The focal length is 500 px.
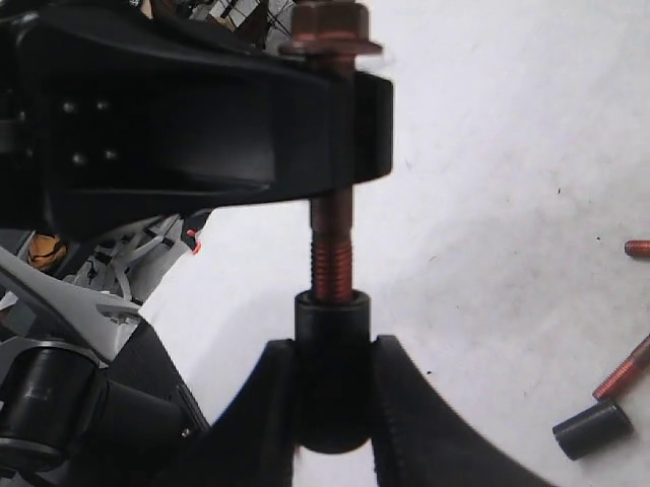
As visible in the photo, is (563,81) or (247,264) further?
(247,264)

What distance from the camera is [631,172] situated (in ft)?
1.050

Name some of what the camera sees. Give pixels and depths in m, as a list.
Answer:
- copper-coloured bolt (330, 233): 0.103 m
- black sleeve (330, 379): 0.103 m

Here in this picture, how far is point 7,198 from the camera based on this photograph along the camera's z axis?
0.145 metres

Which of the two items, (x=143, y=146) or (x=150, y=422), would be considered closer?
(x=143, y=146)

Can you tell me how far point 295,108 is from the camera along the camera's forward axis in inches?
3.82

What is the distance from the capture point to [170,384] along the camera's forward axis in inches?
21.77

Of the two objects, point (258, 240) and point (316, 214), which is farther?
point (258, 240)

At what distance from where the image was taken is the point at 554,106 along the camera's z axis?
1.295ft

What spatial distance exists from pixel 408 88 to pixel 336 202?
478mm

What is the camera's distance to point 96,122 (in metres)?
0.117

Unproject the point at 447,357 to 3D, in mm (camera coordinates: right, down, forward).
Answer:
(79, 92, 337)

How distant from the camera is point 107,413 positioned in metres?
0.453

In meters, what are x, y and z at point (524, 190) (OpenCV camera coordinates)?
(0.144, -0.023, 0.370)

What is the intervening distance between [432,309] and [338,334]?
278mm

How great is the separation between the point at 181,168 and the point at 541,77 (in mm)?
388

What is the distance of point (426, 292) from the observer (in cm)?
38.0

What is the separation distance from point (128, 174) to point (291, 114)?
4.7cm
